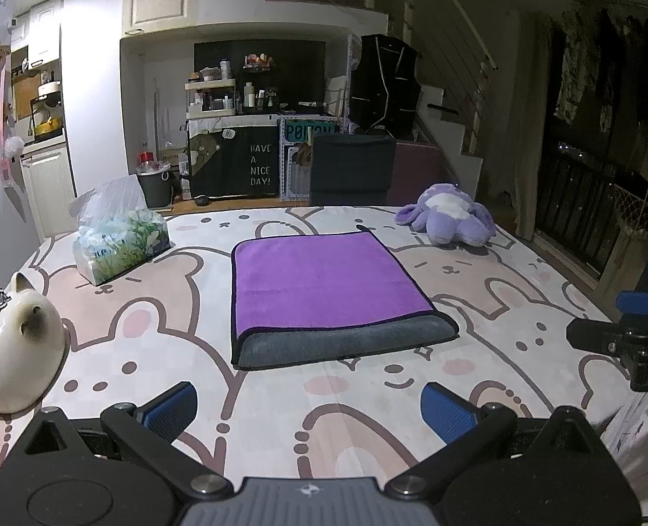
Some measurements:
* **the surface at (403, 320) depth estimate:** 45 cm
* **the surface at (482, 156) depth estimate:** 264 cm
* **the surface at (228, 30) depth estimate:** 180 cm
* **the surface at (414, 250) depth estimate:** 67 cm
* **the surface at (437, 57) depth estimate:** 203 cm
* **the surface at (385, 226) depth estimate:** 76 cm
